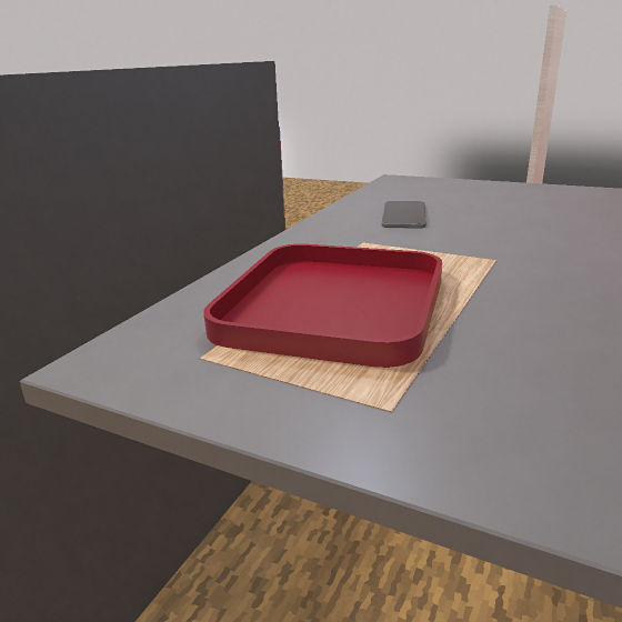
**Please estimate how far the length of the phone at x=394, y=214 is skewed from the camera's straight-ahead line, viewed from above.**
About 11 degrees.

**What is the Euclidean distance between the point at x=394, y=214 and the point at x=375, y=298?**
About 36.7 centimetres.

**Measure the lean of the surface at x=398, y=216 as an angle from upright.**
About 90 degrees.

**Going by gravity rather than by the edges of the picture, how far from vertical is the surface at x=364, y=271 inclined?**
About 89 degrees.

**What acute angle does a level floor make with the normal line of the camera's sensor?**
About 25 degrees.

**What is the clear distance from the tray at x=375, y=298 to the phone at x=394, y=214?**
About 19.5 centimetres.

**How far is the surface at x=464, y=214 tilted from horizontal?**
About 0 degrees.

